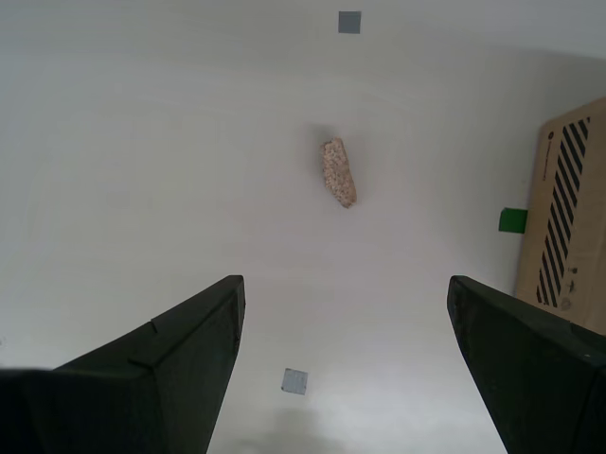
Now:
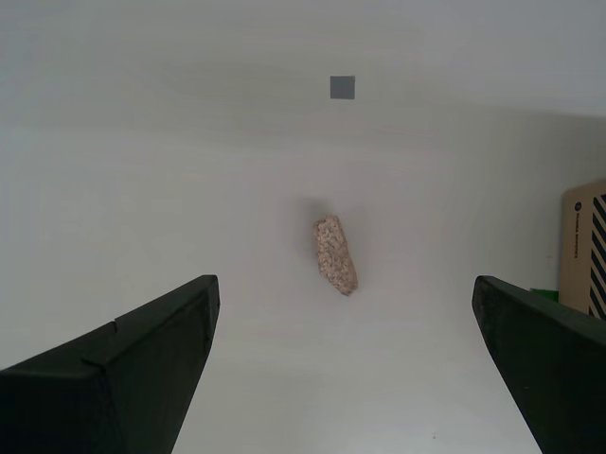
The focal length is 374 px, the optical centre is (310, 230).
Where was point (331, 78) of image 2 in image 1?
[340, 13]
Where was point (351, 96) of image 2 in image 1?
[357, 31]
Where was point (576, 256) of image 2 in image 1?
[545, 179]
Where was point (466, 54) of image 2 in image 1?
out of view
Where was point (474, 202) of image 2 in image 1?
[462, 131]
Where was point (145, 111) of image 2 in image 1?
[171, 42]
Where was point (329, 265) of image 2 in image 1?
[333, 179]
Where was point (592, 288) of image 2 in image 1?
[552, 204]
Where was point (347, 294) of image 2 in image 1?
[348, 206]
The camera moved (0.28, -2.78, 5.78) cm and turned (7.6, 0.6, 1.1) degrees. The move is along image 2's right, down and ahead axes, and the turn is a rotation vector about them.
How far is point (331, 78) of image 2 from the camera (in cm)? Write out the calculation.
In image 1: (340, 13)
Lens distortion: small
Corrected for the turn = (340, 13) rotated by (-7.6, -0.6, -1.1) degrees = (331, 75)
Parallax in y = 75 - 78 = -3 px, too small to triangulate
Depth by eye ~ 34.0 cm
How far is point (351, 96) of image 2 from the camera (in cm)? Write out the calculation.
In image 1: (357, 31)
Lens distortion: small
Corrected for the turn = (357, 31) rotated by (-7.6, -0.6, -1.1) degrees = (347, 90)
Parallax in y = 90 - 96 = -6 px, too small to triangulate
Depth by eye ~ 33.8 cm
